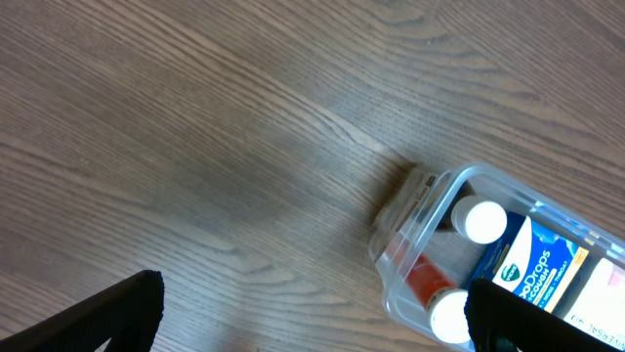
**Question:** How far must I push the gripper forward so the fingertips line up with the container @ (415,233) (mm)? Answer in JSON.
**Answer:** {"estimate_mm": 122}

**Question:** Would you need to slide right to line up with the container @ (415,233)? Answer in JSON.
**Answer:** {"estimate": true}

